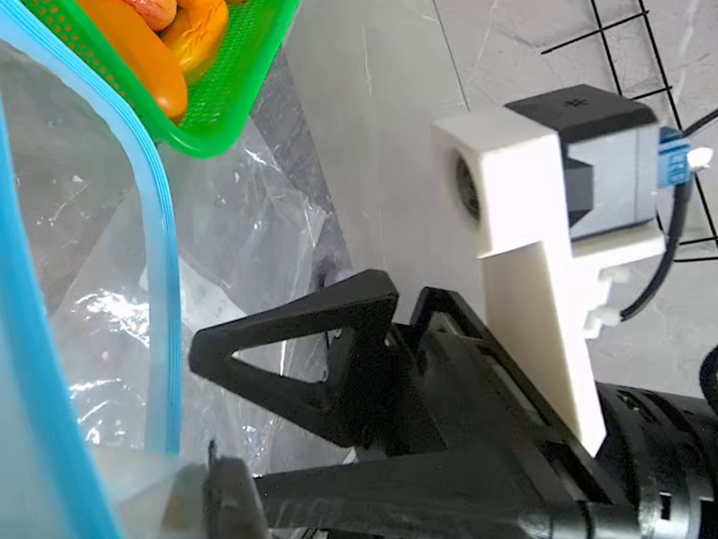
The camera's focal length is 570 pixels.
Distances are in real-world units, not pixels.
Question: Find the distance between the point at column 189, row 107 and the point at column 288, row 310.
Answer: 334 mm.

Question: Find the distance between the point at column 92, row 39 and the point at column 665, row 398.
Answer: 350 mm.

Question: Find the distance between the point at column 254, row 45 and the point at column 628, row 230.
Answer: 439 mm.

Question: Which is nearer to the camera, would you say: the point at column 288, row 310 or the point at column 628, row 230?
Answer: The point at column 628, row 230.

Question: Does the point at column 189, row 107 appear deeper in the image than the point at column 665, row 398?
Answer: Yes.

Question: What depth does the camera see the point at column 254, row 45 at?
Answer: 527 mm.

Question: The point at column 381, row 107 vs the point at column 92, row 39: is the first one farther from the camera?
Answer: Yes.

